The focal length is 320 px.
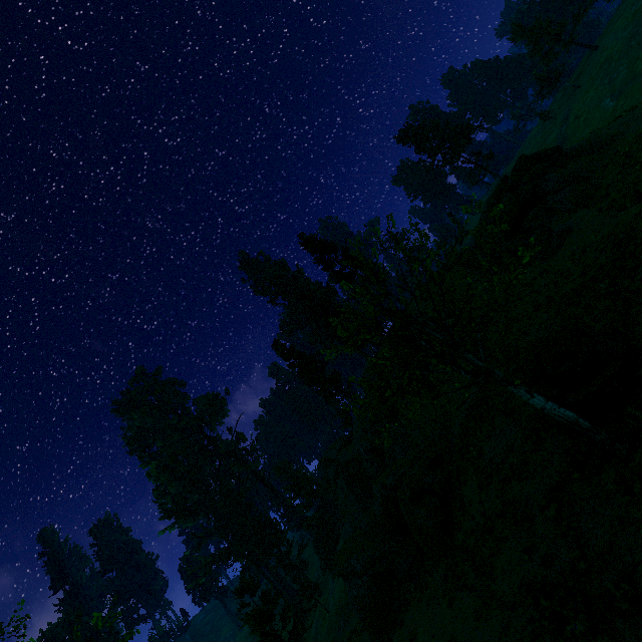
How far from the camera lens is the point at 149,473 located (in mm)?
72688

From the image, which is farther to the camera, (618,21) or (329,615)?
(618,21)

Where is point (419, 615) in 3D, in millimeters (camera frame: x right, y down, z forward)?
(5565, 16581, 18078)

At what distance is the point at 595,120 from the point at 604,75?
688 cm

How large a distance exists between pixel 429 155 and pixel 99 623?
62.6m

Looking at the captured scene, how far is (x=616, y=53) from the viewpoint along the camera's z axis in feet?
129

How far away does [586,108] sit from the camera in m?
43.0

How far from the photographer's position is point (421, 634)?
655 inches

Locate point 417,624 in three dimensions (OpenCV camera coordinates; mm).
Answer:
(5343, 16750, 17719)

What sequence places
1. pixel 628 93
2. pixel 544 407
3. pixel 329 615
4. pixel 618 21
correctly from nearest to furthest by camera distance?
1. pixel 544 407
2. pixel 628 93
3. pixel 329 615
4. pixel 618 21

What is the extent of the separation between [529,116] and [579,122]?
44489 mm

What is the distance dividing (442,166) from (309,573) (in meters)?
84.9

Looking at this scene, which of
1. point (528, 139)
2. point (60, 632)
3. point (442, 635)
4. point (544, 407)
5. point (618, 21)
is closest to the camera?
point (544, 407)

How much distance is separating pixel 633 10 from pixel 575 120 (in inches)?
484

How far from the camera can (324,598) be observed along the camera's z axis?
2037 inches

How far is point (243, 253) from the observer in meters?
69.9

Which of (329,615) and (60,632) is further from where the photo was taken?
(60,632)

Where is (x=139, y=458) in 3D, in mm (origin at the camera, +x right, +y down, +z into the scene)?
(-42798, 32603, 75875)

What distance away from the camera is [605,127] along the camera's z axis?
2509cm

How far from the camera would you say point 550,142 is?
50781 millimetres

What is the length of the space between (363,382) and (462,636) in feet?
39.5

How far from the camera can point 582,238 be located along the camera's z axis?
1922 centimetres
